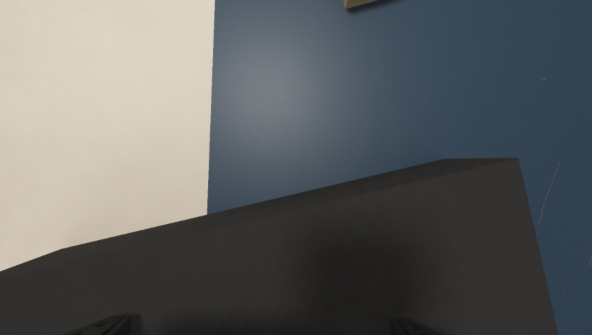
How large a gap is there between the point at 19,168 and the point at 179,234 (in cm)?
14.0

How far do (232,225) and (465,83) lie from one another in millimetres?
164

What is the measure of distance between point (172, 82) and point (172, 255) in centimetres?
11.7

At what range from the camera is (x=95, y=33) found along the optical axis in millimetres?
217

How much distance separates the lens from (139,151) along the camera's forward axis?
0.715ft

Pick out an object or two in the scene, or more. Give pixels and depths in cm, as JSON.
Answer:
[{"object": "box", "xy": [311, 264], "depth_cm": 14.2}]

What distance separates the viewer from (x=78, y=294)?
14.4cm

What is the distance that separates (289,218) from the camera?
0.142 metres

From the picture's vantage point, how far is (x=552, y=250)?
0.706ft

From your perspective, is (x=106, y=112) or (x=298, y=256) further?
(x=106, y=112)

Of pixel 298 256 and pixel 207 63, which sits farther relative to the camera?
pixel 207 63

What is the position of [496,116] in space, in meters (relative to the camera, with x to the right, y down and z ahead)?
(0.121, -0.031, 0.214)

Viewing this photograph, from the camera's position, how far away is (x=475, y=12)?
213mm

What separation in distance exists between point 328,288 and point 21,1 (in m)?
0.246

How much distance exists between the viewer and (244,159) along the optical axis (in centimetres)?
21.7

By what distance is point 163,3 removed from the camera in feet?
0.709

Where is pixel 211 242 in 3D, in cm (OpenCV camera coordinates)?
(-3.4, 3.0, 14.3)

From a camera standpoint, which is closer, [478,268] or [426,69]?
[478,268]
